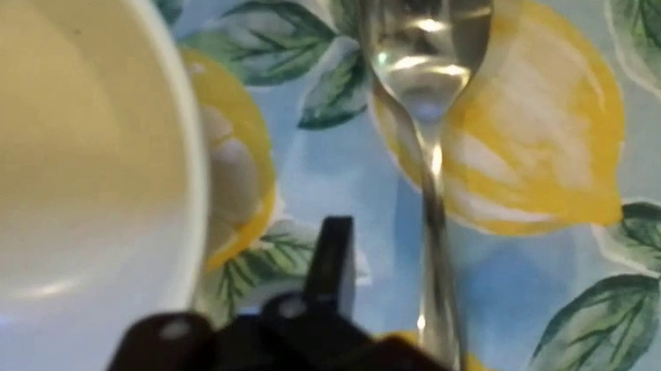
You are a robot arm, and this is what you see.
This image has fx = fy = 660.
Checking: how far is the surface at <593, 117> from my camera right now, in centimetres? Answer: 19.1 cm
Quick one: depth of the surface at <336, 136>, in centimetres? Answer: 19.9 cm
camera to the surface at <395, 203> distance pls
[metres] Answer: 0.202 m
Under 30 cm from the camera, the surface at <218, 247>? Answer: Yes
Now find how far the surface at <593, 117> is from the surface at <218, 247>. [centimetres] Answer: 12.1 cm
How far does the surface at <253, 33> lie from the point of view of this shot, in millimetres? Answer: 193 mm
